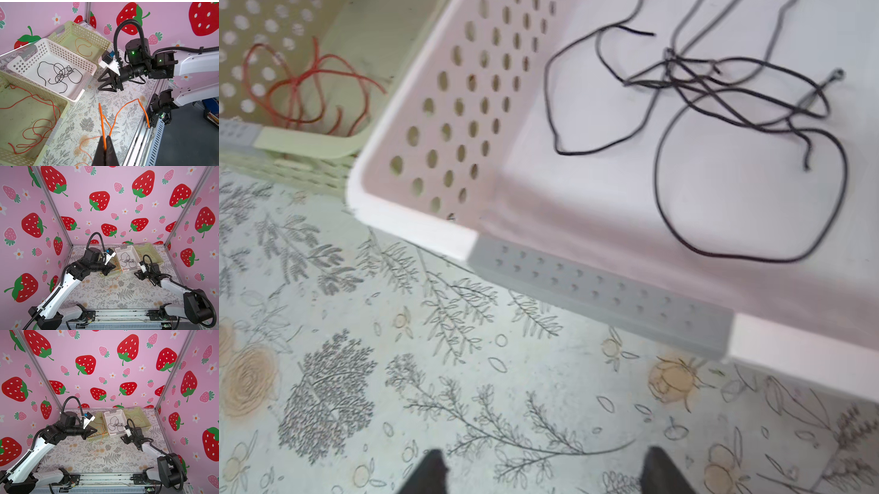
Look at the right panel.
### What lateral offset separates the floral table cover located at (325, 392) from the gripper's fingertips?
left 117 millimetres

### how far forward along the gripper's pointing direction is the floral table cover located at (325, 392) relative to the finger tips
101 millimetres

